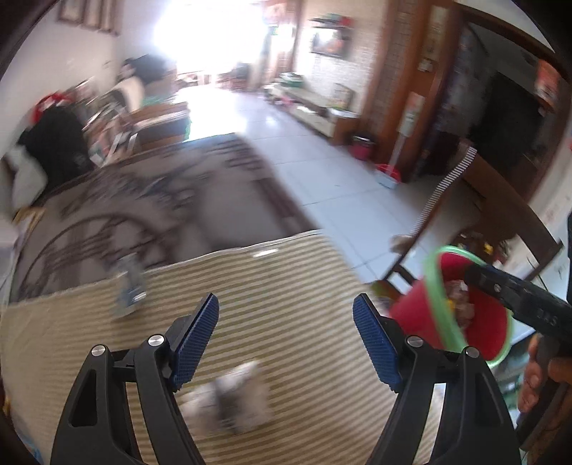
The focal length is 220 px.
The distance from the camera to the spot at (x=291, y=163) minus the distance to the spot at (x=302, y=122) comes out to -0.79 m.
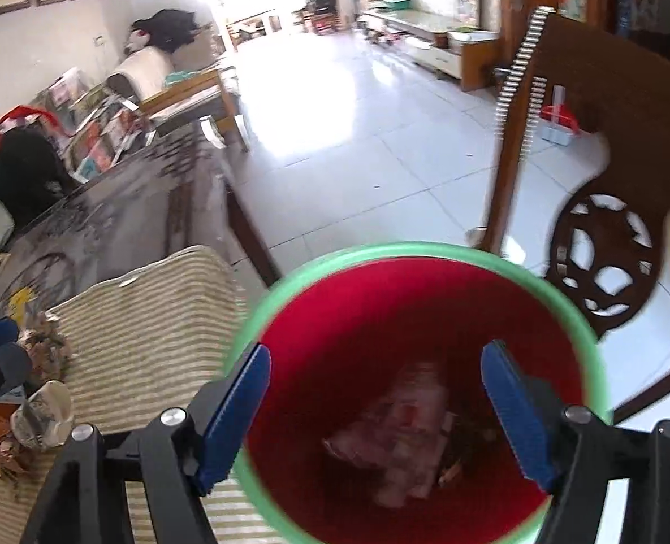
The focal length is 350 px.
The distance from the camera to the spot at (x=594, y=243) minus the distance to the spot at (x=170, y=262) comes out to -0.08 m.
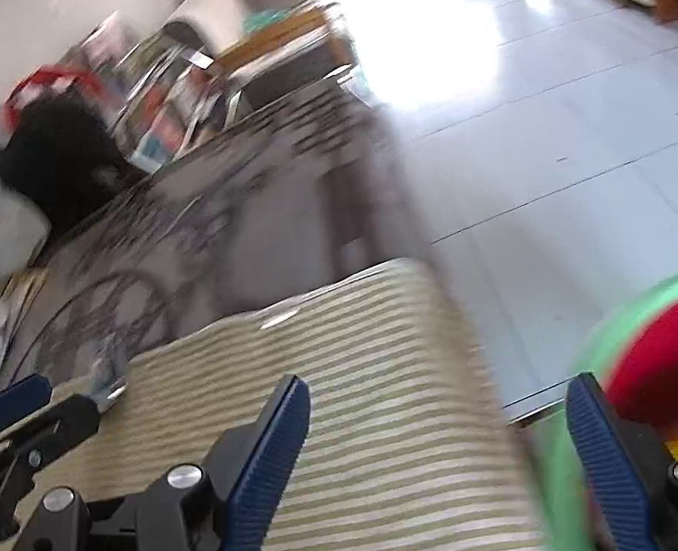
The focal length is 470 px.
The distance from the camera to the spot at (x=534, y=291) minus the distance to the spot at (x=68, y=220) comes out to 0.23 m.
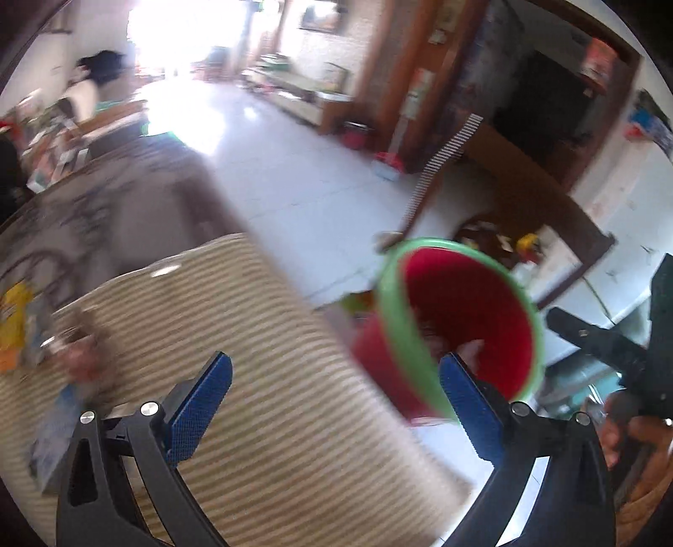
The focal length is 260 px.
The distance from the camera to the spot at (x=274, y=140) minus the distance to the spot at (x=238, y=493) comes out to 1.81 m.
